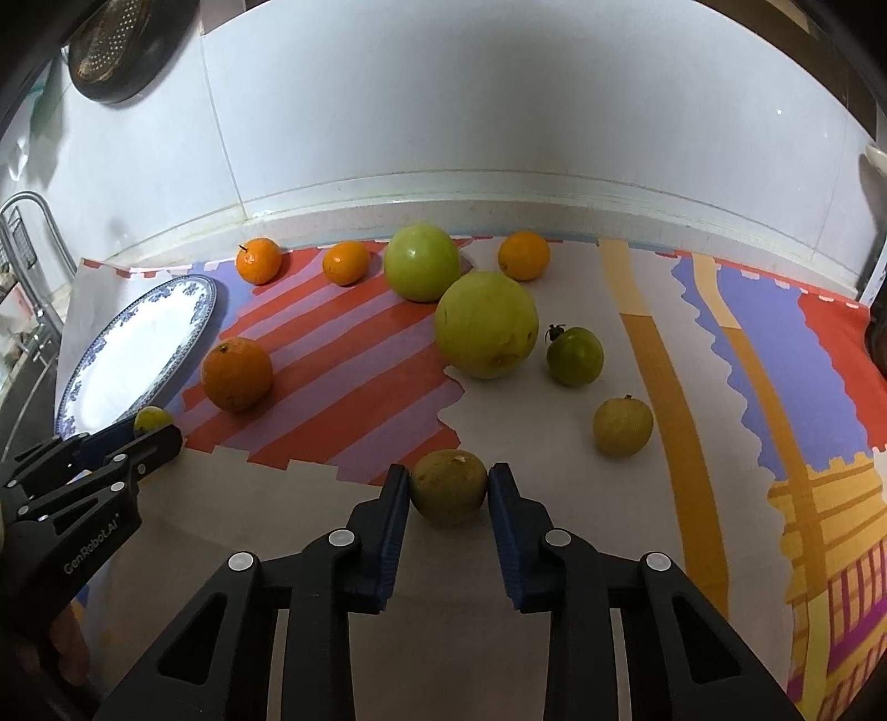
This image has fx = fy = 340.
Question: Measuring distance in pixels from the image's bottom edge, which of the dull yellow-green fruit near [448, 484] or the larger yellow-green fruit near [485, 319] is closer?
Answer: The dull yellow-green fruit

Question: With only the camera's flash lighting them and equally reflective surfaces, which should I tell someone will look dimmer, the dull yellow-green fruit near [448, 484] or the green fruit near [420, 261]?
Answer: The green fruit

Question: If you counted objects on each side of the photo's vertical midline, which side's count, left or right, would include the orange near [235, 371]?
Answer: Left

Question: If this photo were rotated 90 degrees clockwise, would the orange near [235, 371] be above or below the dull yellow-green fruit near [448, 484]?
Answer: Above

